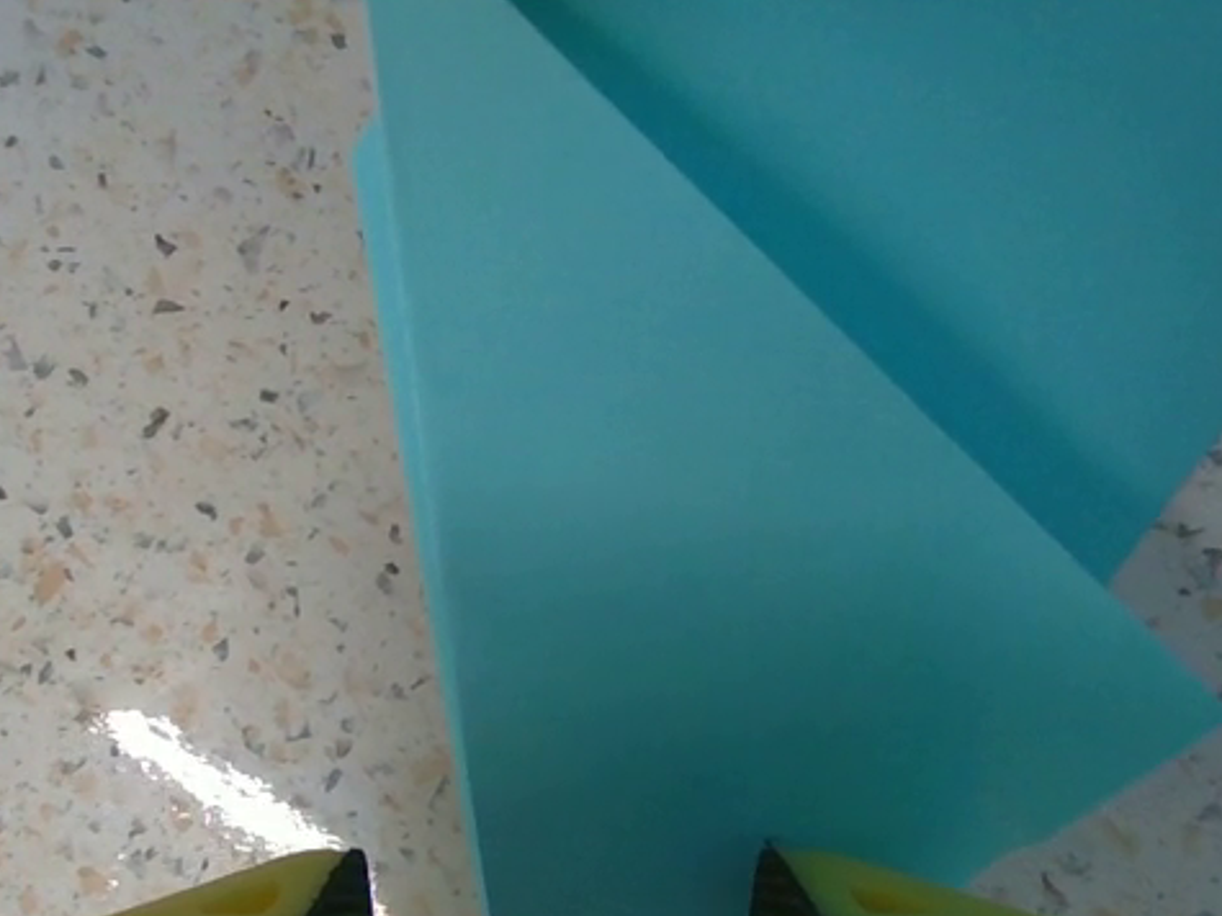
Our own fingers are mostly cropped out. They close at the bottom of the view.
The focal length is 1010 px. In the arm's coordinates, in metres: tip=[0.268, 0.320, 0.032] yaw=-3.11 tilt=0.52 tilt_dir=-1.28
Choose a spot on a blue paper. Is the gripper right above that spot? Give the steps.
Blue paper: at (739, 605)
Where the gripper would land: (585, 847)
Error right in the image: about 0.017 m
Error up in the image: about 0.026 m
Image right, in the arm's axes = (cos(yaw), sin(yaw)) = (cos(-3.11), sin(-3.11)) = (-1.000, -0.032)
Image up, in the arm's axes = (-sin(yaw), cos(yaw)) = (0.032, -1.000)
Move = error right * image right + error up * image up = 0.017 * (-1.000, -0.032) + 0.026 * (0.032, -1.000) = (-0.016, -0.027) m
New position = tip + move = (0.268, 0.320) + (-0.016, -0.027) = (0.252, 0.293) m
Distance to move = sqrt((-0.016)^2 + (-0.027)^2) = 0.031 m
Lined up (within 0.02 m)? 0.031 >= 0.02, so no
